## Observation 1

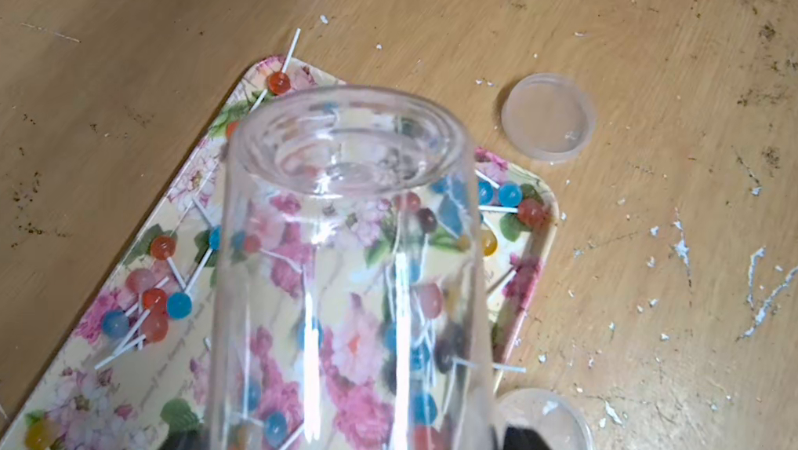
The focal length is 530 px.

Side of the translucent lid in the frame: right.
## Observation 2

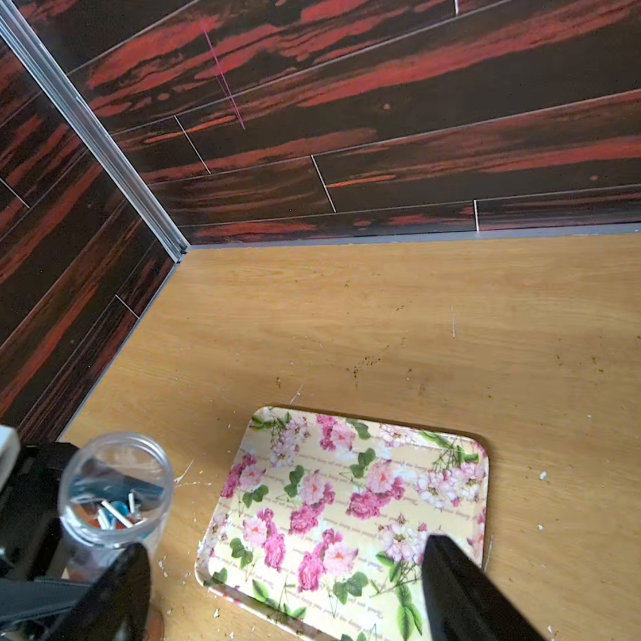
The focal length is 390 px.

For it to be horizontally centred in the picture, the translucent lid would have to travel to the right.
